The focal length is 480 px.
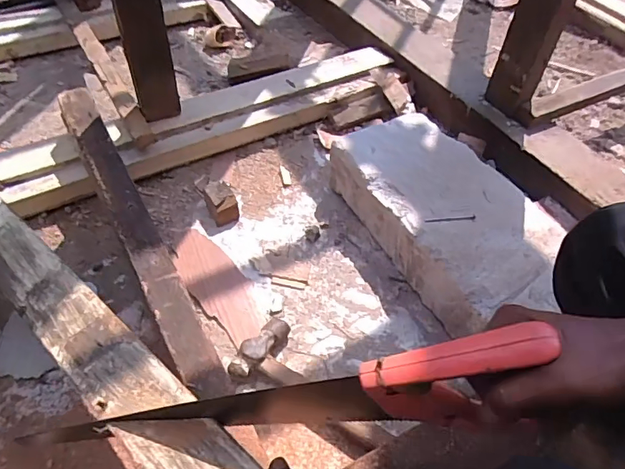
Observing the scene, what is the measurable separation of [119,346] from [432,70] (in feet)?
2.50

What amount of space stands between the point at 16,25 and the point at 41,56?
110 mm

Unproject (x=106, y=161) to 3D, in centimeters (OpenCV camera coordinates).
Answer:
(-29.3, -10.3, 67.5)

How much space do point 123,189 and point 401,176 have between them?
1.308 feet

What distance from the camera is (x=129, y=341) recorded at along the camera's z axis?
462 mm

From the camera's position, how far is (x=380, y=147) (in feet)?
2.48

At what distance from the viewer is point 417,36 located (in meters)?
1.03

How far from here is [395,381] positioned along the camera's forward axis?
1.058 feet

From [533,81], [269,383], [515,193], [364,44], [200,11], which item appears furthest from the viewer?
[200,11]

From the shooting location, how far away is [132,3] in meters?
0.68

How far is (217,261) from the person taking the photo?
71.5 cm

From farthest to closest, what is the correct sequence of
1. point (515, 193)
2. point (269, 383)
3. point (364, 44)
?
point (364, 44)
point (515, 193)
point (269, 383)

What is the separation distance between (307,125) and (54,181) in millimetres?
446

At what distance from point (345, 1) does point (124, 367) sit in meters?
0.95

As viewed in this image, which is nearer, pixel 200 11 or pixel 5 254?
pixel 5 254

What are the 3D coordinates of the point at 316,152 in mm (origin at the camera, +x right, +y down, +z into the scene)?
(7, -153, 886)

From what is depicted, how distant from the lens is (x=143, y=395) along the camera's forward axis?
42.6 centimetres

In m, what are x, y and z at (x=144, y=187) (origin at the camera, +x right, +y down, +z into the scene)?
(-0.285, -0.079, 0.804)

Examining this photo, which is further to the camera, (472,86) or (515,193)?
(472,86)

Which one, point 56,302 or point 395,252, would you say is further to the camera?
point 395,252

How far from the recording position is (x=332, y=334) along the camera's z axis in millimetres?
653

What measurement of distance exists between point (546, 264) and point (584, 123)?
538 mm

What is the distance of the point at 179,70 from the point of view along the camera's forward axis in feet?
3.63
